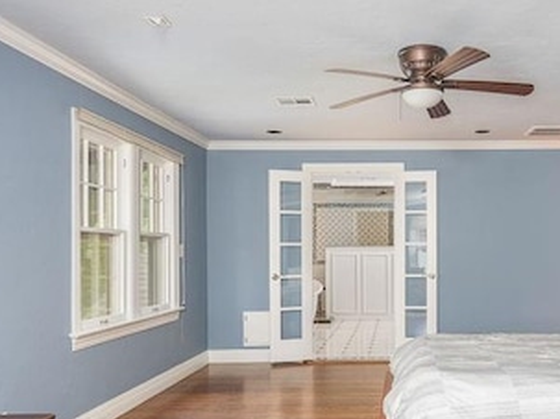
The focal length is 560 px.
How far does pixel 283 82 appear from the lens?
3.94m

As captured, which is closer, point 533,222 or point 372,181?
point 533,222

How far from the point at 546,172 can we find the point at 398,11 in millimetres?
3611

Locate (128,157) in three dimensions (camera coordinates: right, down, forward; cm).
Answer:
(-110, -37, 464)

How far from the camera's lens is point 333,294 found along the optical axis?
9.50m

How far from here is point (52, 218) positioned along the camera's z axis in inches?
144

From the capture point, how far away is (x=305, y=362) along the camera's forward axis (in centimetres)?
581

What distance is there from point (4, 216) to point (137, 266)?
4.91ft

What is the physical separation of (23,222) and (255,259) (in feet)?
9.58

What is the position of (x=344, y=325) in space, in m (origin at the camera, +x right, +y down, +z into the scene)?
(1.04, 1.84, 8.65)

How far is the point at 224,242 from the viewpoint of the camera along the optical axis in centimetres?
615

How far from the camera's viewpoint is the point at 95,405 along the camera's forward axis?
400 centimetres

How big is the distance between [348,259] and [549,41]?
22.6 feet

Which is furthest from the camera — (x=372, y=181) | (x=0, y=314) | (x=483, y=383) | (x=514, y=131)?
(x=372, y=181)

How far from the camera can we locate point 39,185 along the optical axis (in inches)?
140

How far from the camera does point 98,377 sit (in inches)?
160

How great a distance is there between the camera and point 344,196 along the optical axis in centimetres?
1007

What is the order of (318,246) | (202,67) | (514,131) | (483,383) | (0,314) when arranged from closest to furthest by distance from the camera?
(483,383), (0,314), (202,67), (514,131), (318,246)

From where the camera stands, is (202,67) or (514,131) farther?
(514,131)

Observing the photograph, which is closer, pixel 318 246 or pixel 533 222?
pixel 533 222

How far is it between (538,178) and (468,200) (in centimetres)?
78

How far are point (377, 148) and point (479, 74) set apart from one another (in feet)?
7.68

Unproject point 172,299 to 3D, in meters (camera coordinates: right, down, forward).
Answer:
(-0.93, 0.84, 5.37)
